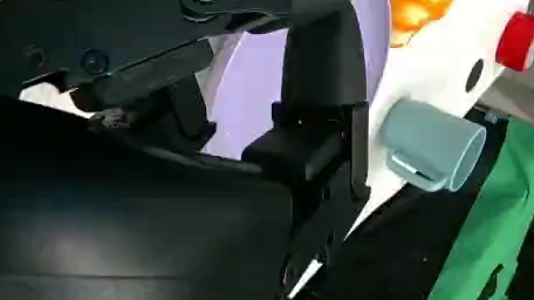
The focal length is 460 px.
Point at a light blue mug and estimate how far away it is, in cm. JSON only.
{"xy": [435, 147], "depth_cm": 48.2}
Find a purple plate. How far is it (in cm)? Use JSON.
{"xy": [242, 88], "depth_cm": 30.7}
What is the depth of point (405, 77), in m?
0.517
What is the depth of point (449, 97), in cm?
65.9
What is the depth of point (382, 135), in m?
0.520
